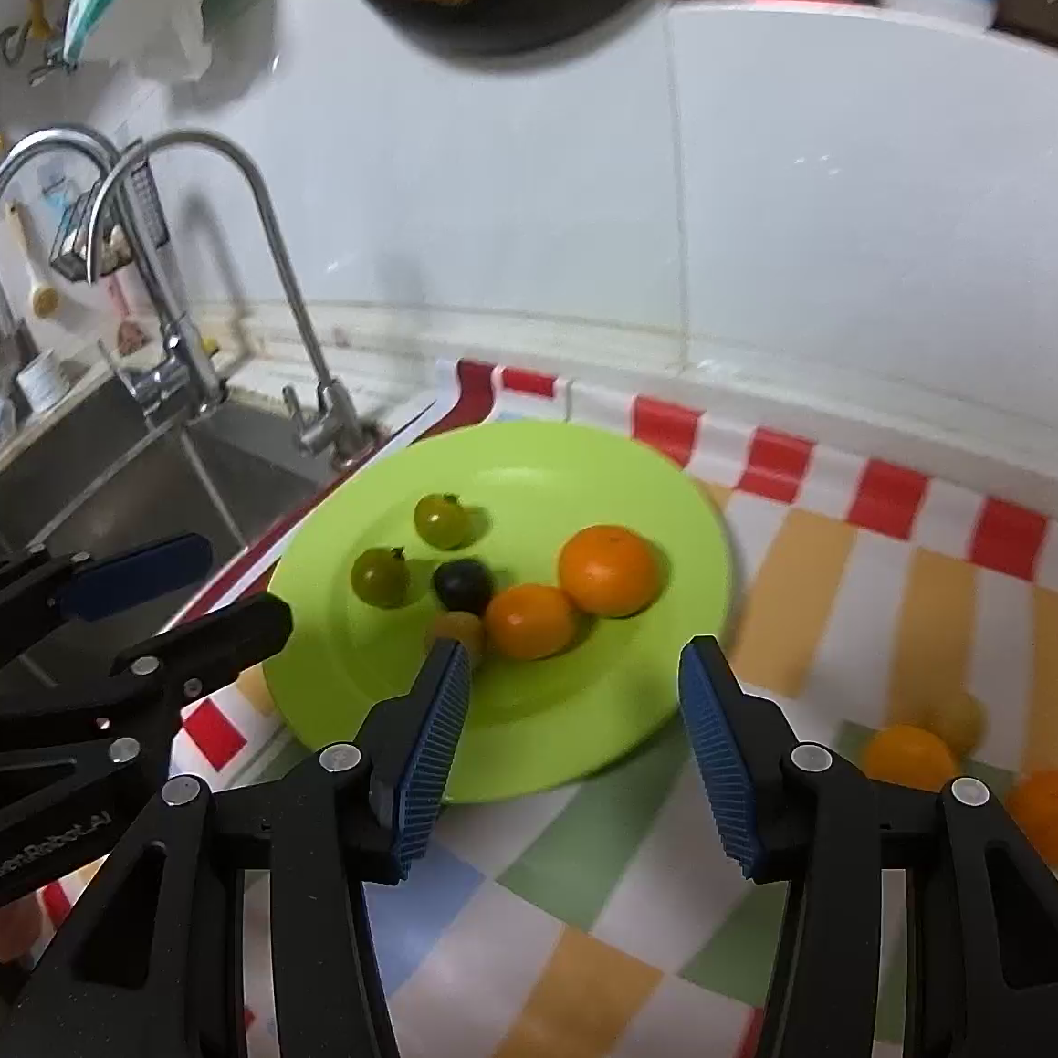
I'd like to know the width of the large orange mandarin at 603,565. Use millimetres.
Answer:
40 millimetres
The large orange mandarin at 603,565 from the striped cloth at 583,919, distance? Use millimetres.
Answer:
132 millimetres
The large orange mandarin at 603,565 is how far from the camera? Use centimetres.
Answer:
21.8 centimetres
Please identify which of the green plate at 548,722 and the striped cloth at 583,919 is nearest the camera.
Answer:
The striped cloth
